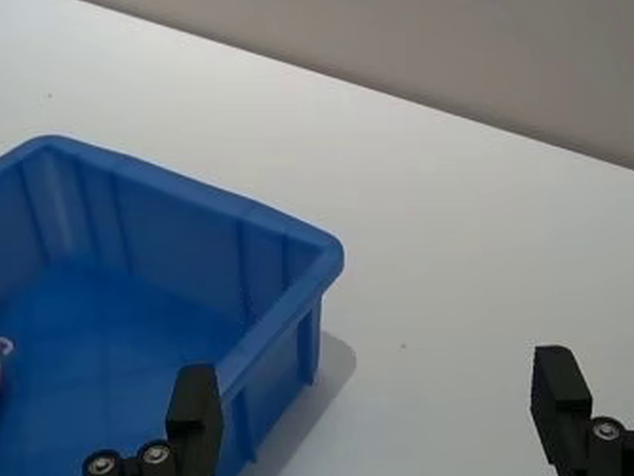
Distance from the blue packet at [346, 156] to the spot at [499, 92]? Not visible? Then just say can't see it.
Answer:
can't see it
